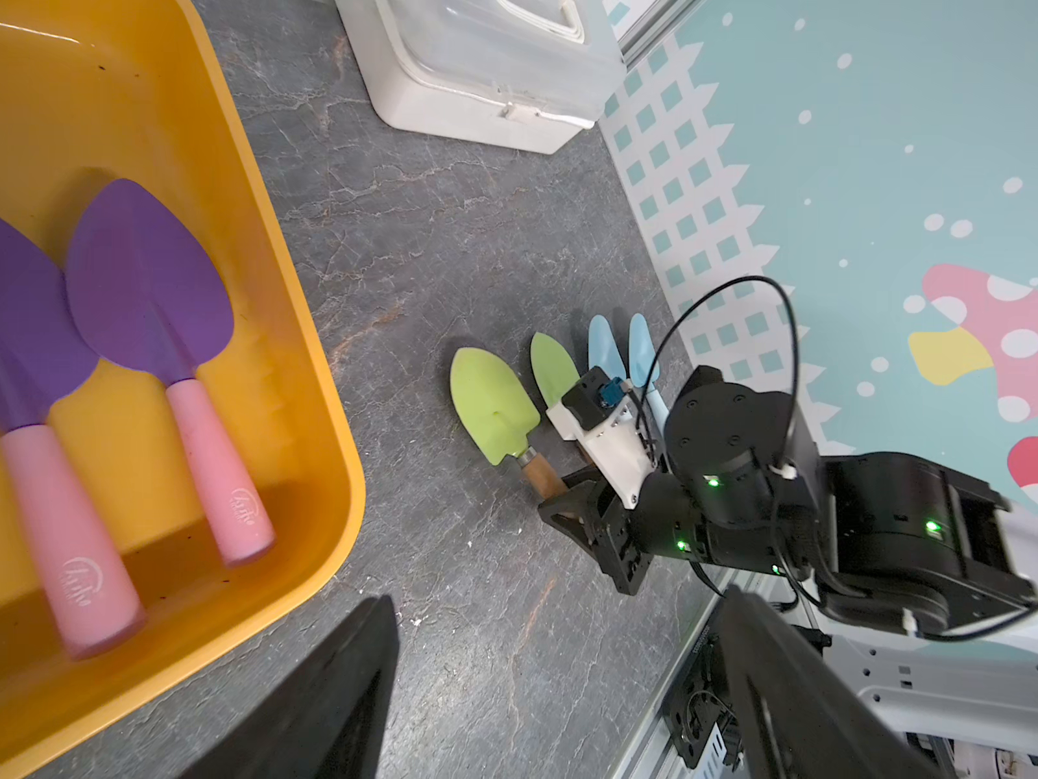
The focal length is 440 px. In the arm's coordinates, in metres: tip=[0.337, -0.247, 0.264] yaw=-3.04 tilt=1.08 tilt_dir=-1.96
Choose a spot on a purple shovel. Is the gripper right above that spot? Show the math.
Purple shovel: at (147, 296)
Spot straight below the gripper: (282, 601)
Offset right in the image ≈ -0.107 m
Offset up in the image ≈ 0.152 m
Image right, in the arm's axes = (cos(yaw), sin(yaw)) = (cos(-3.04), sin(-3.04)) = (-0.995, -0.101)
Image up, in the arm's axes = (-sin(yaw), cos(yaw)) = (0.101, -0.995)
Move = offset right * image right + offset up * image up = -0.107 * (-0.995, -0.101) + 0.152 * (0.101, -0.995) = (0.122, -0.140) m
Target = tip + move = (0.337, -0.247) + (0.122, -0.140) = (0.459, -0.387) m
Distance to move = sqrt(0.122^2 + (-0.140)^2) = 0.186 m
Lined up (within 0.02 m)? 0.186 >= 0.02, so no
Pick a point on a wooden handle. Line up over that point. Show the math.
Wooden handle: at (541, 474)
Spot straight below the gripper: (282, 601)
Offset right in the image ≈ 0.186 m
Offset up in the image ≈ 0.097 m
Image right, in the arm's axes = (cos(yaw), sin(yaw)) = (cos(-3.04), sin(-3.04)) = (-0.995, -0.101)
Image up, in the arm's axes = (-sin(yaw), cos(yaw)) = (0.101, -0.995)
Move = offset right * image right + offset up * image up = 0.186 * (-0.995, -0.101) + 0.097 * (0.101, -0.995) = (-0.175, -0.115) m
Target = tip + move = (0.337, -0.247) + (-0.175, -0.115) = (0.162, -0.362) m
Distance to move = sqrt((-0.175)^2 + (-0.115)^2) = 0.209 m
Already lined up (within 0.02 m)? 0.209 >= 0.02, so no
